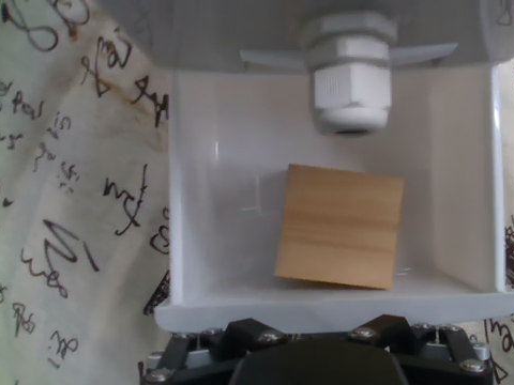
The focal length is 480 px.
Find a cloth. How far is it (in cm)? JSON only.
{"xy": [76, 101], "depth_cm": 30.5}
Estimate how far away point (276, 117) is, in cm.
30.9
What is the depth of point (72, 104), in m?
0.30
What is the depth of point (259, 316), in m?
0.20
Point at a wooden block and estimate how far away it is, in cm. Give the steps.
Position in the image: (342, 203)
Opposite edges: (283, 220), (396, 234)
Size in pixels = √((396 - 283)² + (234 - 220)²) = 114 px
Real size ≈ 5.6 cm
Distance = focal length · real size / size in pixels = 480 · 5.6 / 114 = 23.6 cm
